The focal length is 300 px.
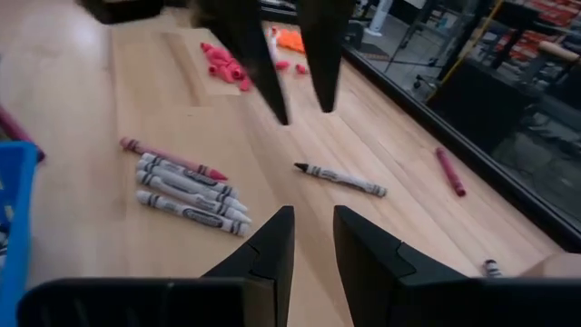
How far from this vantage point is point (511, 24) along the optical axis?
7.560ft

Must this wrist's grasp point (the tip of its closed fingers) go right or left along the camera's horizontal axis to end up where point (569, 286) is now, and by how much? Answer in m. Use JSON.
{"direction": "right", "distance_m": 0.023}

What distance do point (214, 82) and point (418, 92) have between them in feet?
9.86

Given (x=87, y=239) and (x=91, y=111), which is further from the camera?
(x=91, y=111)

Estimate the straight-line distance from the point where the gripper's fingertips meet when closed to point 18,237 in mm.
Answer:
116

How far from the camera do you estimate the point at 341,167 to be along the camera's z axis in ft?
0.99

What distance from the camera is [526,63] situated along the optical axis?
91.63 inches

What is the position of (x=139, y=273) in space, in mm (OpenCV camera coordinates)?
(-87, 63, 168)

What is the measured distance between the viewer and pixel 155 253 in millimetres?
180

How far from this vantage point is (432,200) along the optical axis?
0.30 meters

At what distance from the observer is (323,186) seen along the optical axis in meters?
0.27

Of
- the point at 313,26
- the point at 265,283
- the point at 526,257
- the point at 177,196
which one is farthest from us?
the point at 526,257

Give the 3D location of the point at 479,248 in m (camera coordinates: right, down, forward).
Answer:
(0.174, 0.076, 0.266)

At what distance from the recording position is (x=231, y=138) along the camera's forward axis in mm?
289

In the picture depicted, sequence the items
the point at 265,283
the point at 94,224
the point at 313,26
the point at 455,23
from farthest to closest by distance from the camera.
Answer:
the point at 455,23, the point at 94,224, the point at 313,26, the point at 265,283

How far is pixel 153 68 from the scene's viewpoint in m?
0.35

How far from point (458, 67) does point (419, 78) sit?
1079mm

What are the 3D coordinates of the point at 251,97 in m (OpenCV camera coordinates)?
(-0.047, -0.083, 0.361)

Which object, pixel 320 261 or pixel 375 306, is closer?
pixel 375 306

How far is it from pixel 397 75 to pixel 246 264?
3.53 metres

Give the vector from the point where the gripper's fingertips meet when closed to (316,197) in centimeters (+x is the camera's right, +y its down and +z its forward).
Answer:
(1.3, 1.0, 14.8)

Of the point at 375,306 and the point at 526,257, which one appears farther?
the point at 526,257

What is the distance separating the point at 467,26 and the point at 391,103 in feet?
9.72

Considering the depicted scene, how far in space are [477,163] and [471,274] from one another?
179mm

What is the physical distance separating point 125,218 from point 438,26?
169.96 inches

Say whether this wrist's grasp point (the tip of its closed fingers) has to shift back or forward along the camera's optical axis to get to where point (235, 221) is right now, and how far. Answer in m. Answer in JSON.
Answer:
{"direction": "forward", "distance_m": 0.100}

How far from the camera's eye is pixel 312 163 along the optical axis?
294mm
